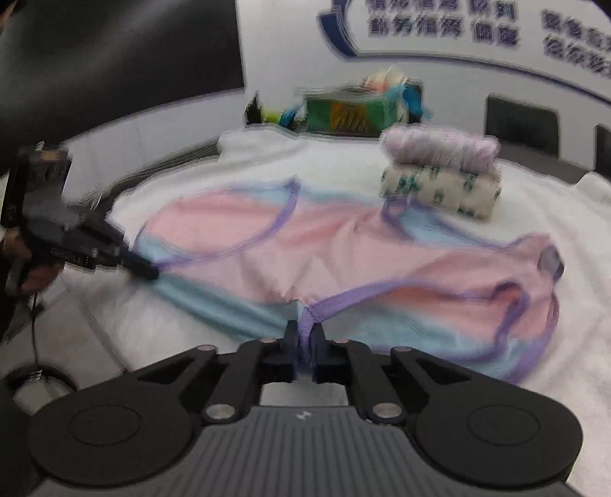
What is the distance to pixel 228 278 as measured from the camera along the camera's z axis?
0.260 metres

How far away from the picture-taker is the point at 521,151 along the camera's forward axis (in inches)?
27.30

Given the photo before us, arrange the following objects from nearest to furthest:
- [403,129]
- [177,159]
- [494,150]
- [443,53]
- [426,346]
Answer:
[426,346]
[494,150]
[403,129]
[177,159]
[443,53]

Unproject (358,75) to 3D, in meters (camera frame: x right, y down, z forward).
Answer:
(0.509, -1.774, 2.315)

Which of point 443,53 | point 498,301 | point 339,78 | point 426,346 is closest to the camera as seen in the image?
point 426,346

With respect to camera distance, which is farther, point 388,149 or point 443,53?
point 443,53

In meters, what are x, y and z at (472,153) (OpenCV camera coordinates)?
(0.211, -0.134, 0.297)

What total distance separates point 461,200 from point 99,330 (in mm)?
438

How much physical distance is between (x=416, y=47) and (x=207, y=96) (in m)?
1.928

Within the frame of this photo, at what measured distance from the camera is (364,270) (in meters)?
0.249

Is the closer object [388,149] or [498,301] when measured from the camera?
[498,301]

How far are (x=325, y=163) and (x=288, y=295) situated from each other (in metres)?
0.407

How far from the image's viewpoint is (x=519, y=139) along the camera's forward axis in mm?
1137

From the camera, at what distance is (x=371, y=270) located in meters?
0.248

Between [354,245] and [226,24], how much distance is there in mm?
2869

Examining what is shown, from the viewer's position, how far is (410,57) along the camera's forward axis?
1964mm

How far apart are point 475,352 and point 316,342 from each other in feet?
0.413

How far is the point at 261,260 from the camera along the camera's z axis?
0.902 ft

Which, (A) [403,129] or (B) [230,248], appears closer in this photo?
(B) [230,248]

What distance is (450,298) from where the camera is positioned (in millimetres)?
211

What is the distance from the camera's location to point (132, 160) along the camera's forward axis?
1.788 m

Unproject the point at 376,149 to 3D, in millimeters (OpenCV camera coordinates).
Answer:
(168, -258, 622)

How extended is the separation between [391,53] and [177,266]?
273.5cm
